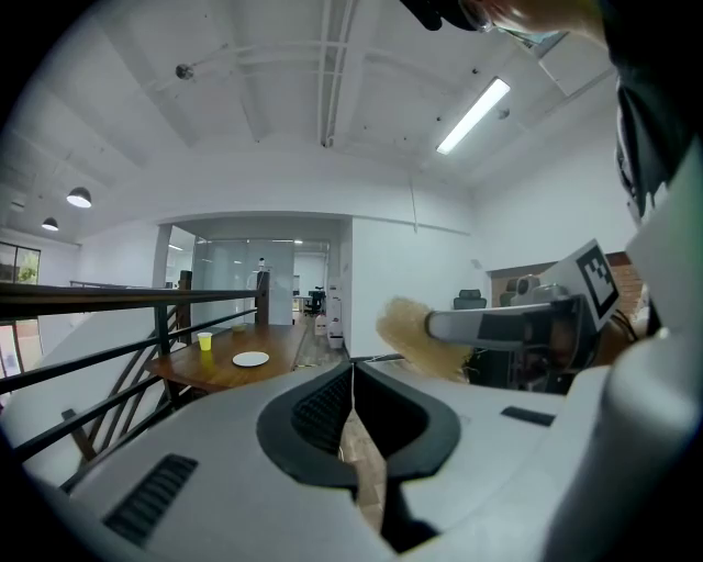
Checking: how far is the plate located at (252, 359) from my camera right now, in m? Around 0.615 m
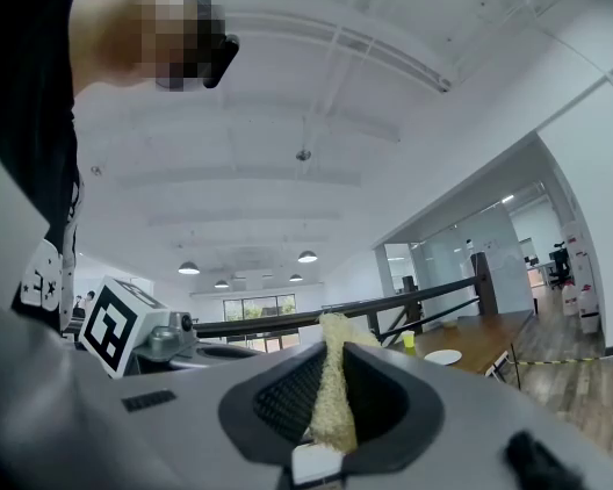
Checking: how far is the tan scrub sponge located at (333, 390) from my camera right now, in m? Around 0.088 m
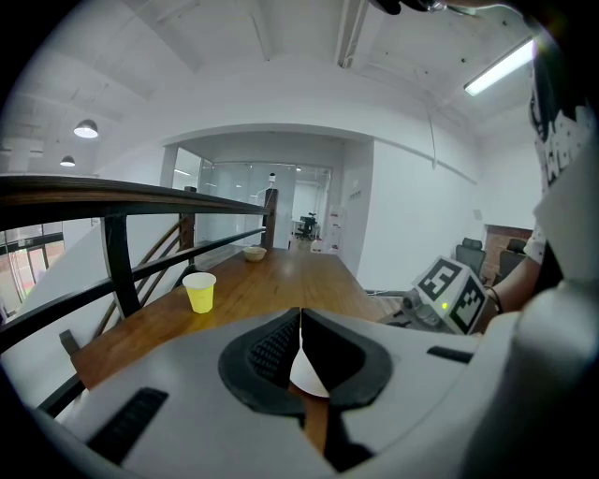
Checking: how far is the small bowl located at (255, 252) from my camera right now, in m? Around 0.670 m
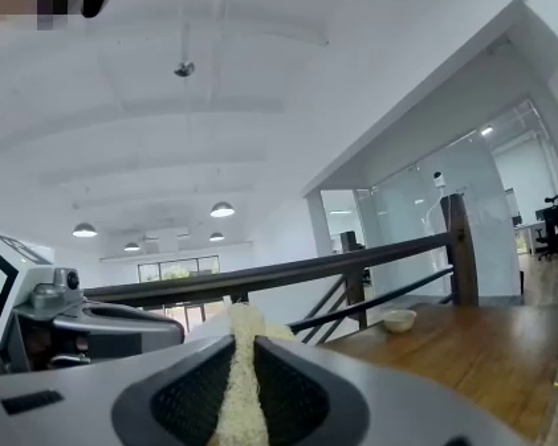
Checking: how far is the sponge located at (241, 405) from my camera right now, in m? Around 0.086 m
